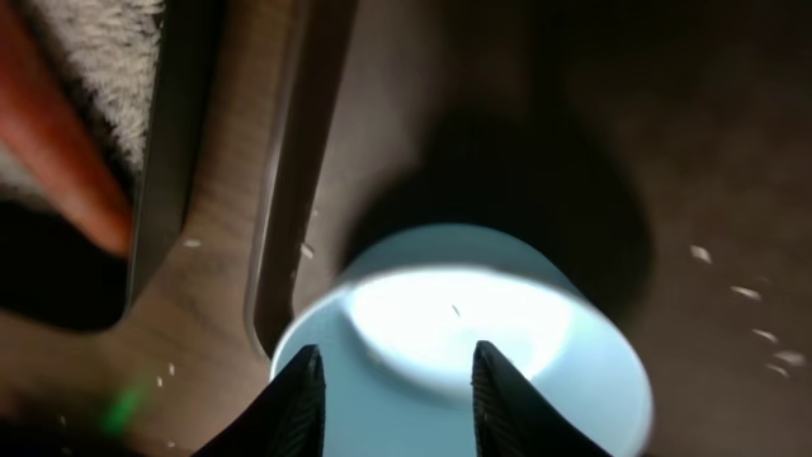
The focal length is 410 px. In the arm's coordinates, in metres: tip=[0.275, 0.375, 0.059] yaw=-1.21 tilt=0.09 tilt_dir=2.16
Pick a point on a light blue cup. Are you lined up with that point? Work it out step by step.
Light blue cup: pixel (368, 368)
Where the gripper would land: (417, 258)
Offset right in the picture ≈ -0.021 m
Offset up in the picture ≈ -0.061 m
Picture right, in the arm's axes = (cos(yaw), sin(yaw)) = (cos(-1.21), sin(-1.21)) = (0.353, -0.936)
Picture up, in the arm's axes = (-sin(yaw), cos(yaw)) = (0.936, 0.353)
Move = offset right × picture right + offset up × picture up = -0.021 × (0.353, -0.936) + (-0.061) × (0.936, 0.353) = (-0.065, -0.002) m
Target = tip + move = (0.275, 0.375) + (-0.065, -0.002) = (0.210, 0.373) m
Distance to move = √((-0.065)² + (-0.002)²) = 0.065 m
Lined up (within 0.02 m)? 0.065 ≥ 0.02, so no
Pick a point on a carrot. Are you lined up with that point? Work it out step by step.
Carrot: pixel (43, 133)
Where the gripper would land: (417, 258)
Offset right in the picture ≈ -0.123 m
Offset up in the picture ≈ 0.041 m
Picture right, in the arm's axes = (cos(yaw), sin(yaw)) = (cos(-1.21), sin(-1.21)) = (0.353, -0.936)
Picture up, in the arm's axes = (-sin(yaw), cos(yaw)) = (0.936, 0.353)
Move = offset right × picture right + offset up × picture up = -0.123 × (0.353, -0.936) + 0.041 × (0.936, 0.353) = (-0.005, 0.130) m
Target = tip + move = (0.275, 0.375) + (-0.005, 0.130) = (0.270, 0.505) m
Distance to move = √((-0.005)² + 0.130²) = 0.130 m
Lined up (within 0.02 m)? 0.130 ≥ 0.02, so no
